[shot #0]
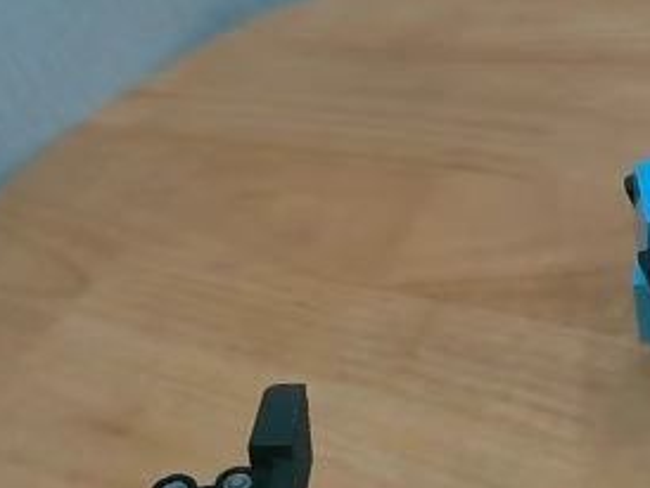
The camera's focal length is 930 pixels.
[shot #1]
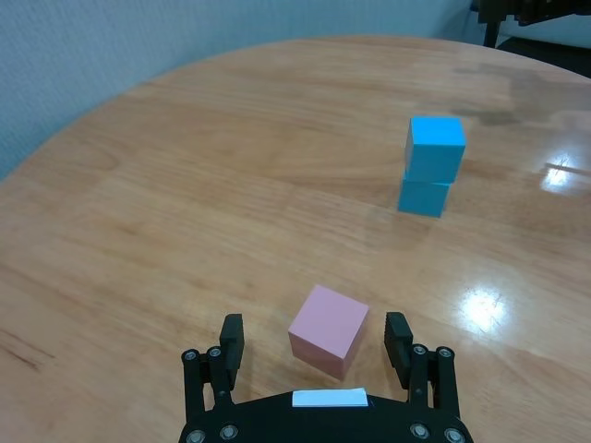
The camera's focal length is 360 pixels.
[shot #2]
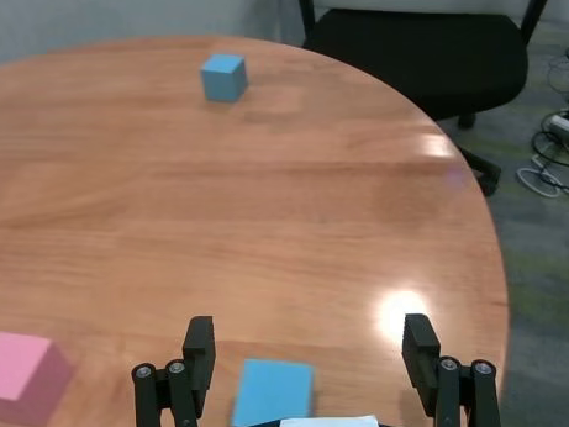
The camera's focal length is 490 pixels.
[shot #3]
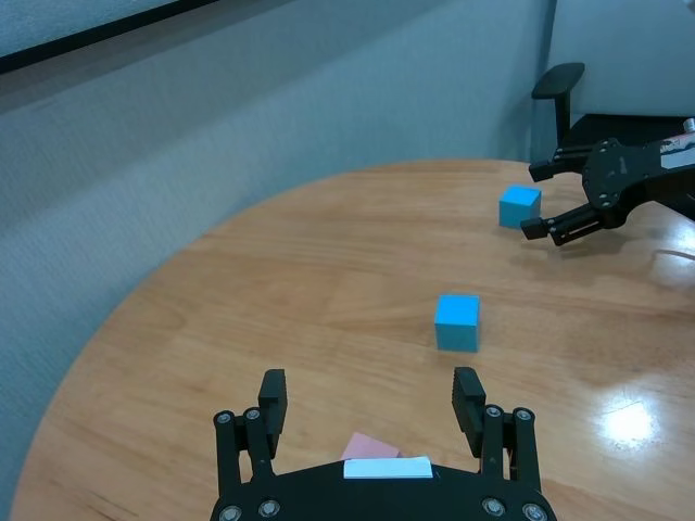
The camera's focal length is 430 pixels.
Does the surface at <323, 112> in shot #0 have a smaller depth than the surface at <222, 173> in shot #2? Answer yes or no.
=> No
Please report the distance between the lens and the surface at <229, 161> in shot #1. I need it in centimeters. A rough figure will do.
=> 32 cm
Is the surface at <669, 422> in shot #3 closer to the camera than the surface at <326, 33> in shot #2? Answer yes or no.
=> Yes
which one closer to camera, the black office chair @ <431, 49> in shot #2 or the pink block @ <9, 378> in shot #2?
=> The pink block
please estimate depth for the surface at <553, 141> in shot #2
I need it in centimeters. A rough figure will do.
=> 158 cm
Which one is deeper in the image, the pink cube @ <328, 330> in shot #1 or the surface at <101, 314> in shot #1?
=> The surface at <101, 314> in shot #1
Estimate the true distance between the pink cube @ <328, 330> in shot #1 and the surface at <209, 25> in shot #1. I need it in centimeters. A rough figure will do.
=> 46 cm
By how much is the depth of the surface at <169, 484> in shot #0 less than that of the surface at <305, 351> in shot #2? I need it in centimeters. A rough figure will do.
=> 10 cm
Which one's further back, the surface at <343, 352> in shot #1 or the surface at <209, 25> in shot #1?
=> The surface at <209, 25> in shot #1
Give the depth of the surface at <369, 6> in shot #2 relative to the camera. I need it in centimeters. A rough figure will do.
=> 135 cm
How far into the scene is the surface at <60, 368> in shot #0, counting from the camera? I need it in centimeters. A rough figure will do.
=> 41 cm
